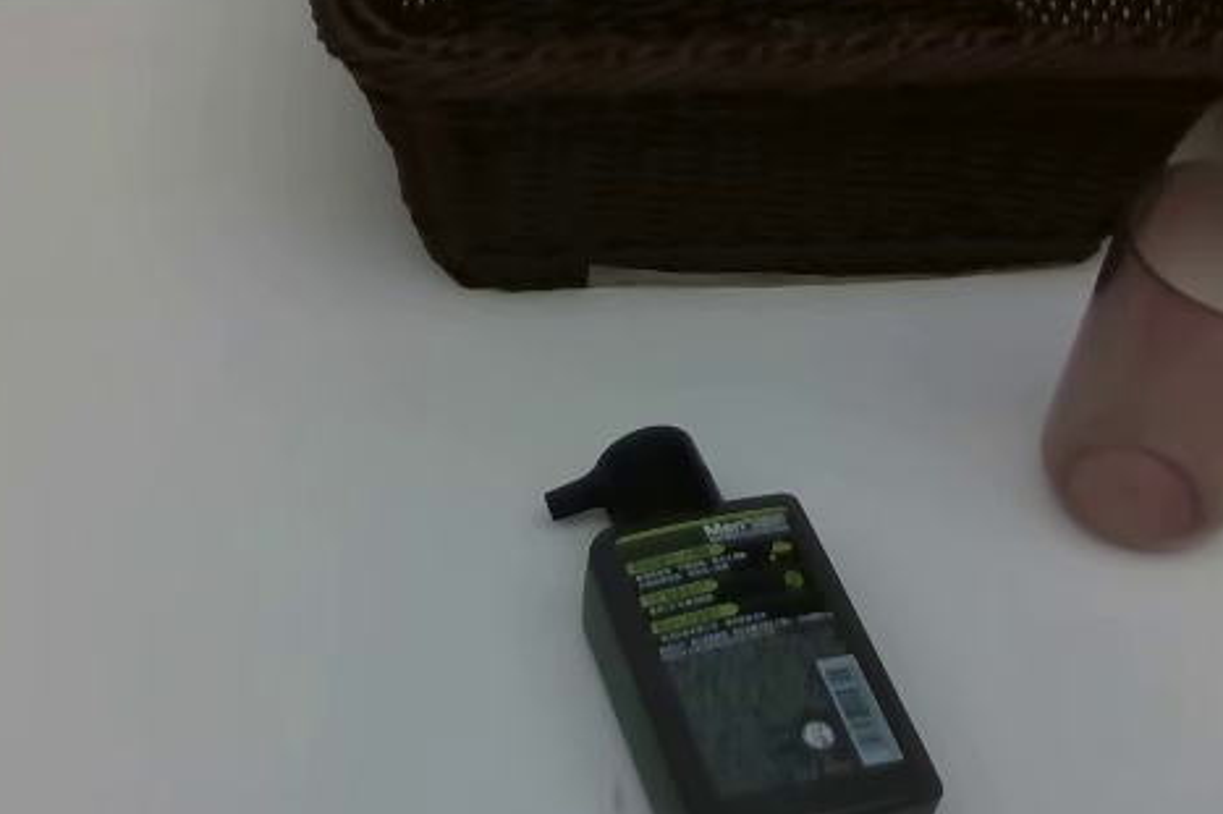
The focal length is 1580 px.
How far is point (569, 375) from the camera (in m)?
0.515
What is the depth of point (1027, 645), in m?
0.458
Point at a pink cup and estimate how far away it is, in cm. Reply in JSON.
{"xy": [1203, 352], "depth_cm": 41.2}
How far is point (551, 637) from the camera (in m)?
0.449
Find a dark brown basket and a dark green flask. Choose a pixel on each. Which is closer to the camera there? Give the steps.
Dark brown basket: at (805, 142), depth ~ 48.4 cm
Dark green flask: at (750, 694), depth ~ 39.5 cm
Compare the depths: 39.5 < 48.4
Answer: dark green flask
